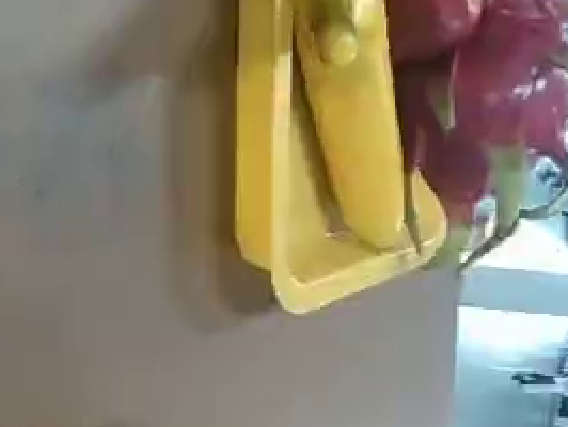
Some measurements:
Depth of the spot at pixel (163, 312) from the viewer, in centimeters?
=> Depth: 33 centimeters.
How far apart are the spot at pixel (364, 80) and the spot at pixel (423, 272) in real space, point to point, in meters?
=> Best guess: 0.28 meters.
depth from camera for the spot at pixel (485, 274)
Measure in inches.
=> Maybe 93 inches.
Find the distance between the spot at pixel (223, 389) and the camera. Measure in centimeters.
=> Maybe 38 centimeters.
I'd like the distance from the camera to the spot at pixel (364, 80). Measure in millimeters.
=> 396 millimeters.
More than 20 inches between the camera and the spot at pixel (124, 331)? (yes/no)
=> No.
